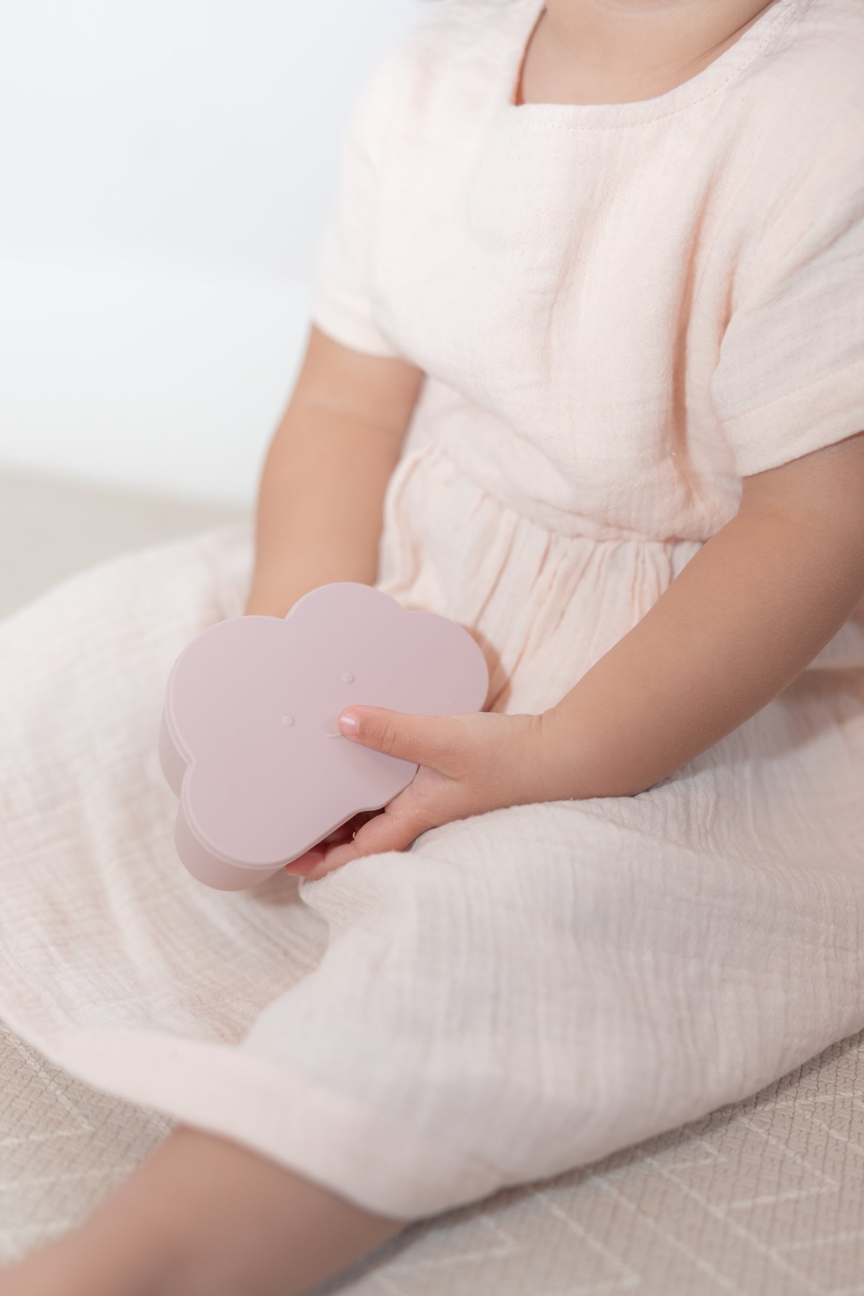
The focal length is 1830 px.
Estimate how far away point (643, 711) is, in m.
0.614
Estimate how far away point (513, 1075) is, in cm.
53.8
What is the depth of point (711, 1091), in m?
0.573
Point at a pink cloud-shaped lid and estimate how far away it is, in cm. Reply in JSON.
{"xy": [289, 722], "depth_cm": 63.1}
